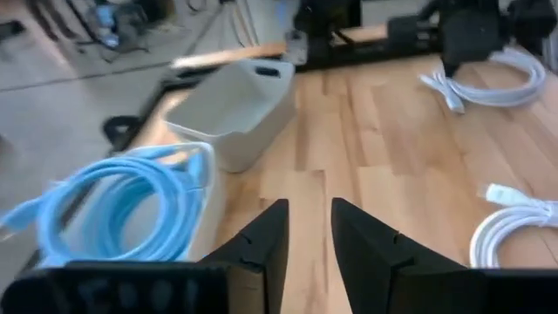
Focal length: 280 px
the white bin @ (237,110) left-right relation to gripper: left
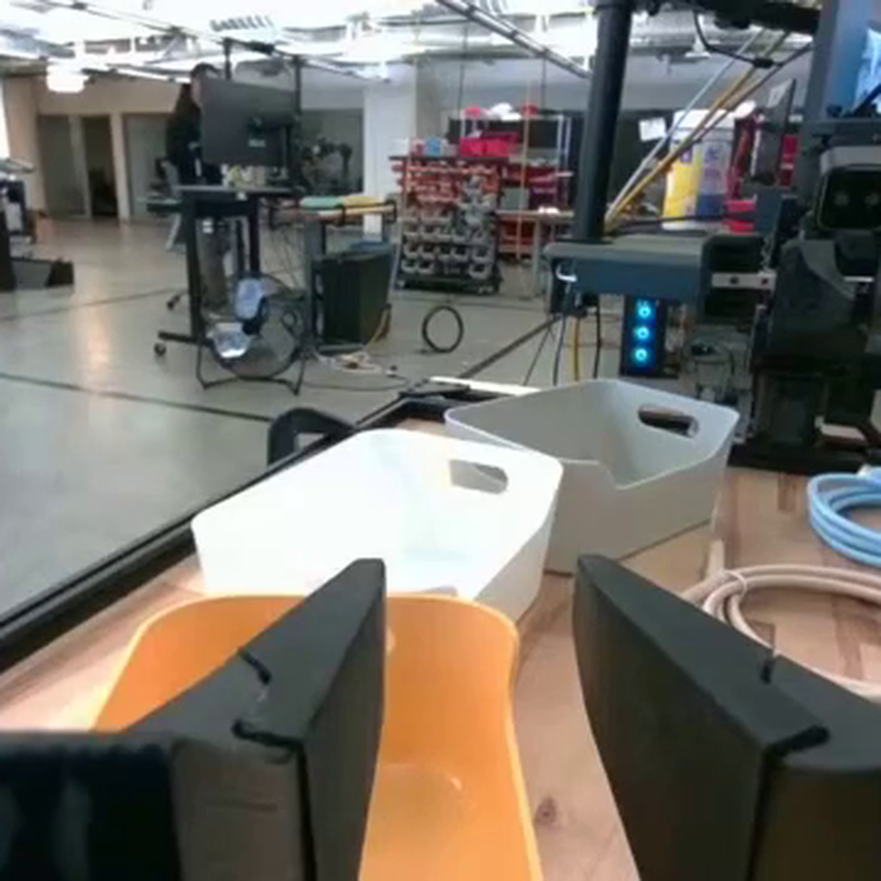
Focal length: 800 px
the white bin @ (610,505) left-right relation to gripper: right
